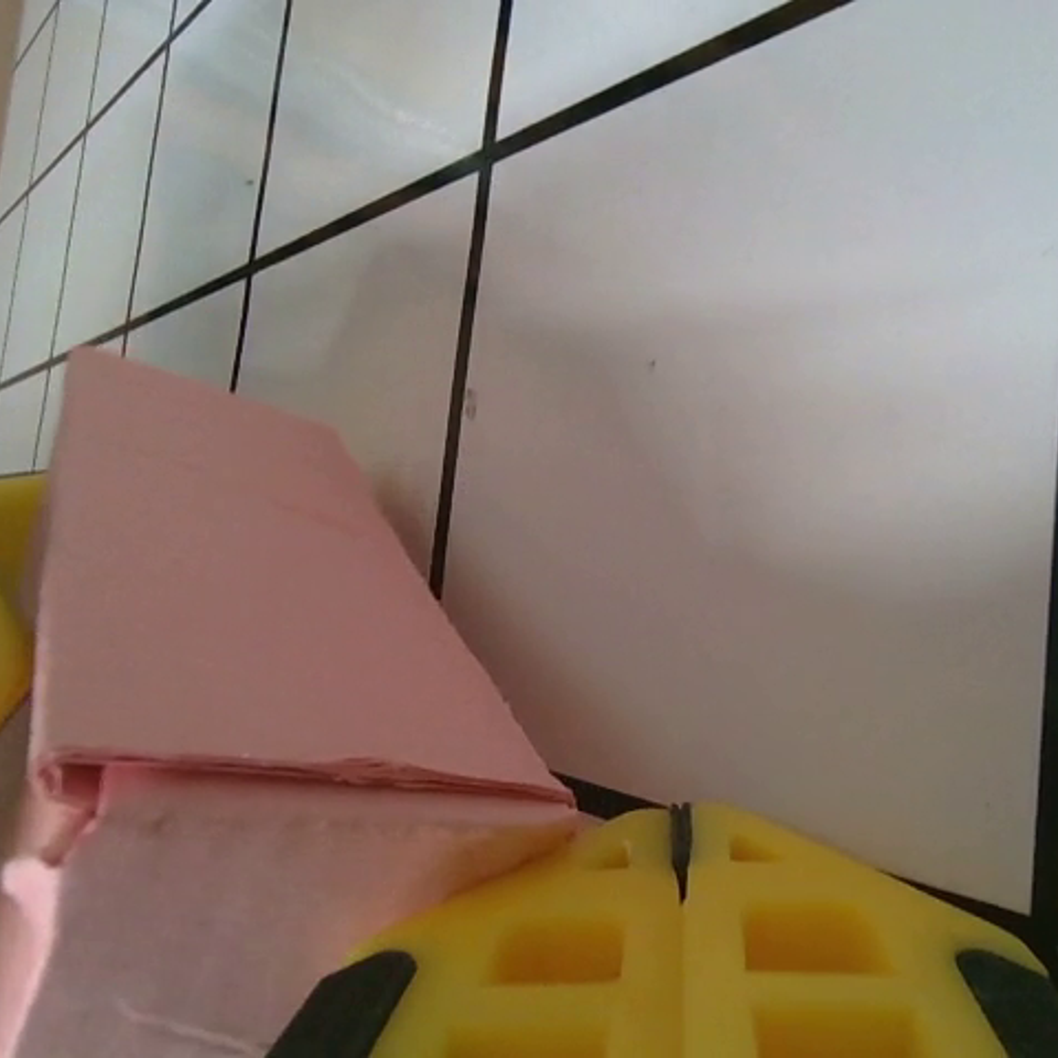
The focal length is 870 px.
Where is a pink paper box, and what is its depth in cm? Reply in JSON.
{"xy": [278, 759], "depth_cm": 6.8}
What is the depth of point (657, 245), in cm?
11.8
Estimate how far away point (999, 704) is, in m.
0.08
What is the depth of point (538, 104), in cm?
14.1
